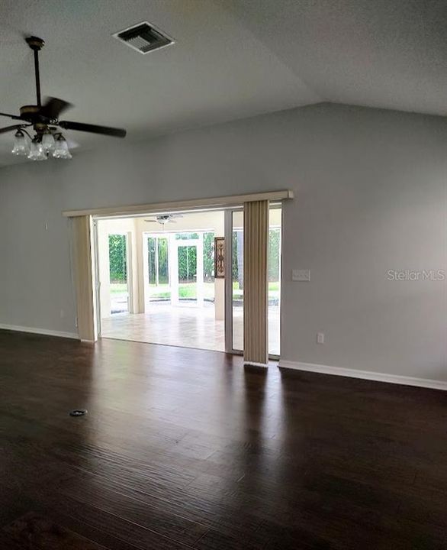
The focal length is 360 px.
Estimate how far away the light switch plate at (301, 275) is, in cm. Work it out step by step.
Edges: (291, 275), (310, 275)
Physical size ~ 23.9 cm
Size in the image = 310 - 291 = 19 px
Depth = focal length * physical size / size in the image = 360 * 23.9 / 19 = 452.8 cm
